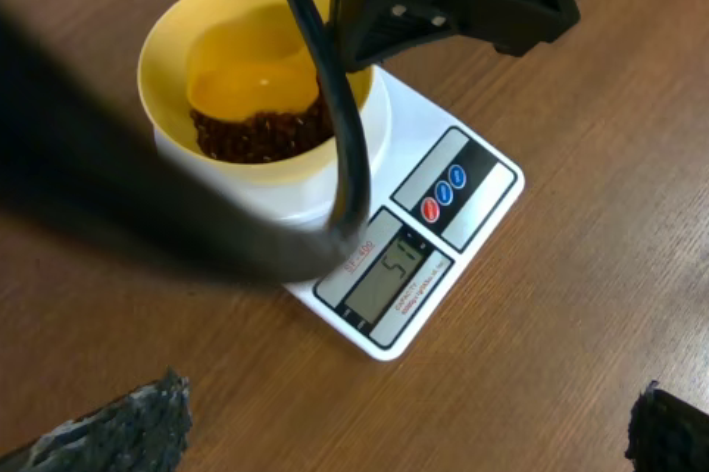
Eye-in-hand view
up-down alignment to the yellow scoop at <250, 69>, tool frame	Up 4 cm.
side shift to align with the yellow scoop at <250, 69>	Left 10 cm.
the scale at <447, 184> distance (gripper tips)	22 cm.
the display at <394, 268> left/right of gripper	Left.
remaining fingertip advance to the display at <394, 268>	18 cm.
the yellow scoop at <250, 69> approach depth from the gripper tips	23 cm.
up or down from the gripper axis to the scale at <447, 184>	Down.
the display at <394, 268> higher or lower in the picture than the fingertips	Higher.
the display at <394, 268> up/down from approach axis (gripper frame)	Down 7 cm.
